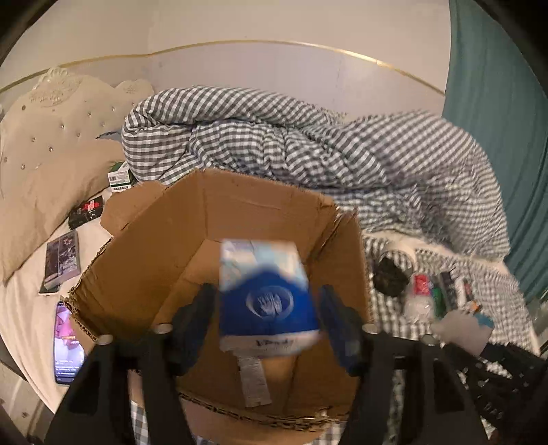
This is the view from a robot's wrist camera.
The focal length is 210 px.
Estimate, in the real 3D scene, the distance from pixel column 416, row 281 to pixel column 240, row 77.
a) 1.372 m b) 0.576 m c) 0.889 m d) 0.374 m
a) 1.372 m
what's the real distance pixel column 175, row 122 to pixel column 381, row 91
a) 2.322 m b) 1.191 m
b) 1.191 m
Find the depth of pixel column 133, row 157.
a) 0.397 m b) 0.591 m c) 0.266 m d) 0.179 m
a) 0.397 m
So how far is pixel column 133, row 157 from pixel column 330, row 398?
a) 0.556 m b) 0.323 m c) 0.188 m d) 0.109 m
a) 0.556 m
Distance from camera: which is greater, pixel column 279, row 238 or pixel column 381, row 91?
a) pixel column 381, row 91 b) pixel column 279, row 238
a) pixel column 381, row 91
whats closer to the camera pixel column 175, row 122 or pixel column 416, row 281
a) pixel column 175, row 122 b) pixel column 416, row 281
b) pixel column 416, row 281
